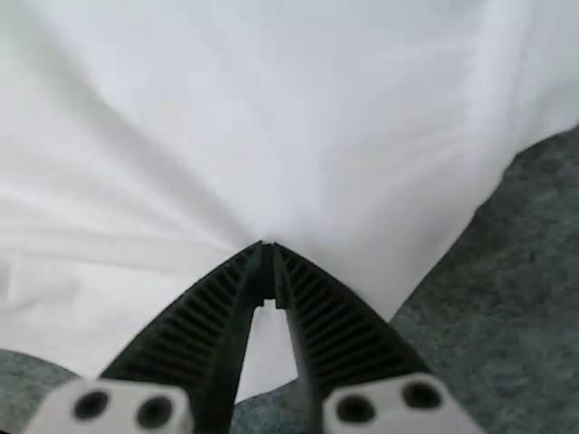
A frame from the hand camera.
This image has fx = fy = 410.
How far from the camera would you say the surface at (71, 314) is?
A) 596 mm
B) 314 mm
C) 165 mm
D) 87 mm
C
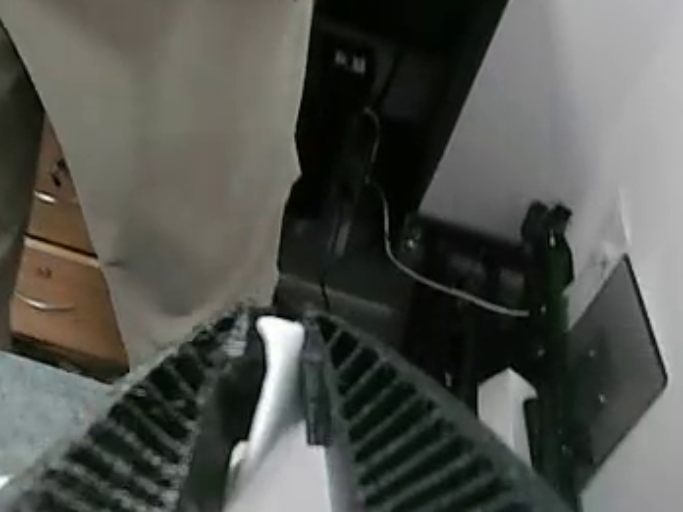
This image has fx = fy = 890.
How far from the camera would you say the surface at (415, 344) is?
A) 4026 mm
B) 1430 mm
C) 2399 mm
B
